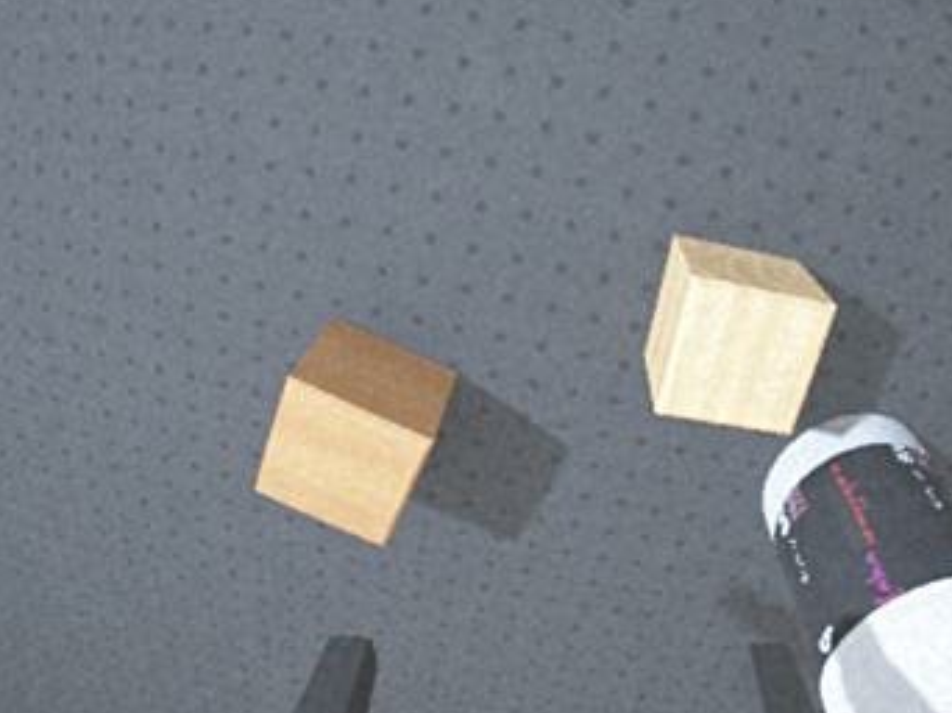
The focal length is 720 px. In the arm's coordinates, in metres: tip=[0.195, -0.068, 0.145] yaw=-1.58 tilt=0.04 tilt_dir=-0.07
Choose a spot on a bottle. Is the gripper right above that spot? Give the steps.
Bottle: at (914, 633)
Where the gripper would land: (566, 401)
Error right in the image ≈ 0.069 m
Error up in the image ≈ -0.008 m
Image right, in the arm's axes = (cos(yaw), sin(yaw)) = (cos(-1.58), sin(-1.58)) = (-0.009, -1.000)
Image up, in the arm's axes = (-sin(yaw), cos(yaw)) = (1.000, -0.009)
Move = error right × image right + error up × image up = 0.069 × (-0.009, -1.000) + (-0.008) × (1.000, -0.009) = (-0.009, -0.069) m
Goal = tip + move = (0.195, -0.068) + (-0.009, -0.069) = (0.186, -0.137) m
Length of the move = √((-0.009)² + (-0.069)²) = 0.070 m
Lined up (within 0.02 m)? 0.070 ≥ 0.02, so no
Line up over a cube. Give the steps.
Cube: at (354, 430)
Where the gripper would land: (566, 401)
Error right in the image ≈ -0.046 m
Error up in the image ≈ 0.012 m, ignoring height (the point only appears below the landing spot because of the viewpoint)
Image right, in the arm's axes = (cos(yaw), sin(yaw)) = (cos(-1.58), sin(-1.58)) = (-0.009, -1.000)
Image up, in the arm's axes = (-sin(yaw), cos(yaw)) = (1.000, -0.009)
Move = error right × image right + error up × image up = -0.046 × (-0.009, -1.000) + 0.012 × (1.000, -0.009) = (0.012, 0.046) m
Goal = tip + move = (0.195, -0.068) + (0.012, 0.046) = (0.207, -0.022) m
Length of the move = √(0.012² + 0.046²) = 0.048 m
Lined up to begin with (within 0.02 m)? 0.048 ≥ 0.02, so no
